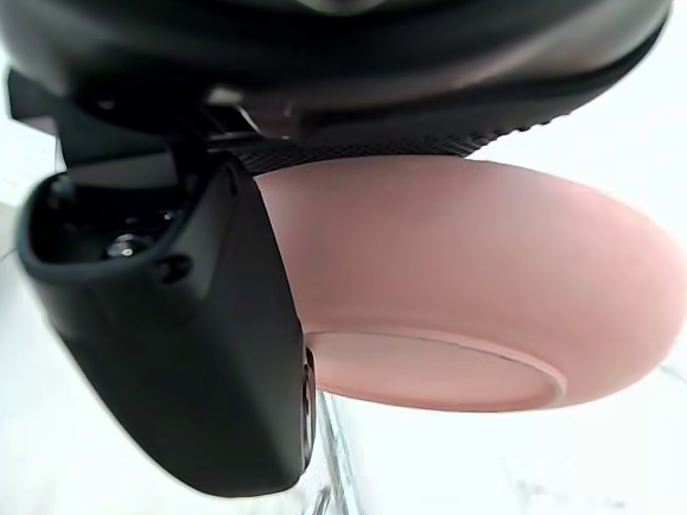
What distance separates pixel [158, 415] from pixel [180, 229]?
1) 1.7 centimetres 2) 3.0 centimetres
2

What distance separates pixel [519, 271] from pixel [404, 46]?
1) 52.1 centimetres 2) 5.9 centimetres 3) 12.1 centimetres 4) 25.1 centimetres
2

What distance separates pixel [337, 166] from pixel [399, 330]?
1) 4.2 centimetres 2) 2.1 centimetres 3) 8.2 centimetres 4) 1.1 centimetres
1

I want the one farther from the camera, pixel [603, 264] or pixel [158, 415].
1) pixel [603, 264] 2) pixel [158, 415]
1

